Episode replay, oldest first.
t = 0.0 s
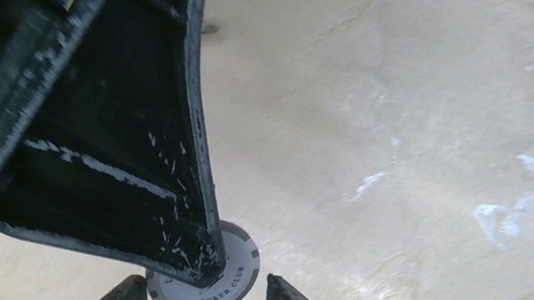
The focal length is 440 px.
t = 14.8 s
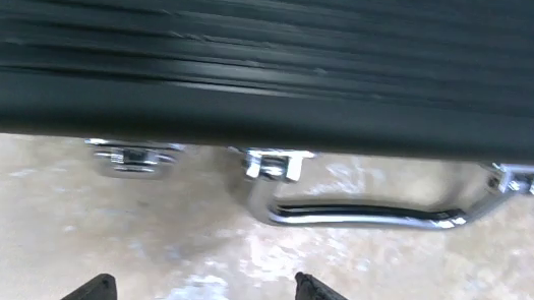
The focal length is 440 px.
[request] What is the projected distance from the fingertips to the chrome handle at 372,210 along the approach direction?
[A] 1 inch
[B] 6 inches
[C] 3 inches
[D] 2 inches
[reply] D
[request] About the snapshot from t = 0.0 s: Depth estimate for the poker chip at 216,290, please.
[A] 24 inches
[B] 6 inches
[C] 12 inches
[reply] B
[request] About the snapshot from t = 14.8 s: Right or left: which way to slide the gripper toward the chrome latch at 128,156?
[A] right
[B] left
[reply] B
